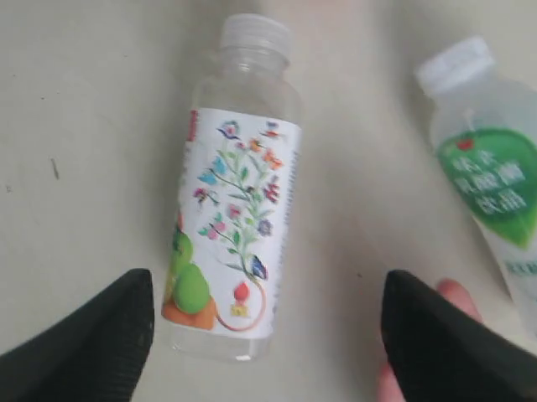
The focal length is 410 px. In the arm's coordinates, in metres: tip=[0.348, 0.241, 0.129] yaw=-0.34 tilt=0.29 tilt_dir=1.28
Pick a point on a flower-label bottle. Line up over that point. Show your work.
Flower-label bottle: at (234, 226)
Going straight down, the gripper lands at: (265, 237)
Error right in the image ≈ -0.016 m
Error up in the image ≈ 0.005 m
Image right, in the arm's axes = (cos(yaw), sin(yaw)) = (cos(-0.34), sin(-0.34)) = (0.943, -0.333)
Image up, in the arm's axes = (-sin(yaw), cos(yaw)) = (0.333, 0.943)
Move = error right * image right + error up * image up = -0.016 * (0.943, -0.333) + 0.005 * (0.333, 0.943) = (-0.013, 0.010) m
New position = tip + move = (0.348, 0.241) + (-0.013, 0.010) = (0.335, 0.251) m
Length of the move = sqrt((-0.013)^2 + 0.010^2) = 0.016 m
Lined up before moving (within 0.02 m)? 0.016 < 0.02, so yes
